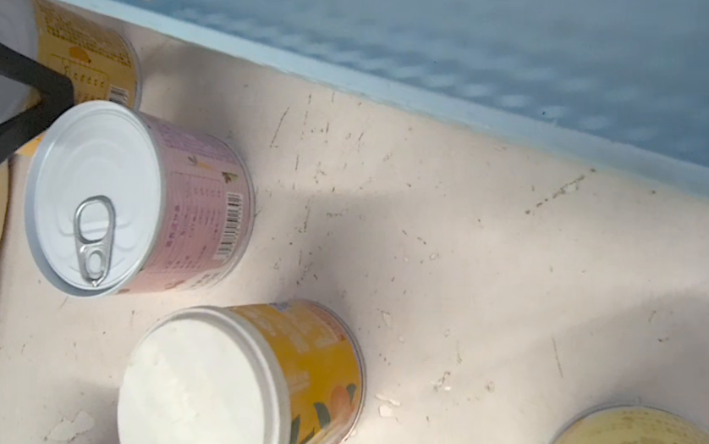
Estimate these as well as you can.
- Depth of the surface at (167, 369) from the viewer? Round it. Spell it out.
- Twenty centimetres
- Which of these two is further from the camera: the surface at (195, 193), the surface at (310, 408)?
- The surface at (195, 193)
- camera to the surface at (618, 58) distance pls
Round it. Spell it out.
- Twenty-one centimetres
- how far the surface at (167, 369) from the surface at (618, 58)
Round it. Spell it out.
- Nineteen centimetres
- Say whether the surface at (495, 40) is located less than 50 centimetres from the camera that shot this. (Y/N)
- Y
- please estimate depth for the surface at (276, 324)
Round it. Spell it out.
- Twenty-one centimetres
- How far off is the surface at (102, 263) from whoever took this picture? Round it. Spell it out.
- Twenty-three centimetres
